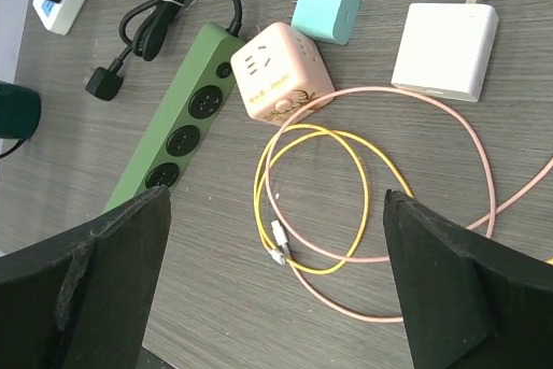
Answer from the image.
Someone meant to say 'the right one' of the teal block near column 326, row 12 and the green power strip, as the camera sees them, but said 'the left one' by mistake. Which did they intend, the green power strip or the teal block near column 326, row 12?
the teal block
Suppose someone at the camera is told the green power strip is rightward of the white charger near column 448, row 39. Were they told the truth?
no
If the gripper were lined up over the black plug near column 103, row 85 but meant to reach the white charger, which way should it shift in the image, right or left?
right
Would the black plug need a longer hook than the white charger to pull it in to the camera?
yes
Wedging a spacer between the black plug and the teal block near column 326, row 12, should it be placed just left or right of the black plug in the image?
right
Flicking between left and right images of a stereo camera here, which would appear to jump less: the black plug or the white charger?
the black plug
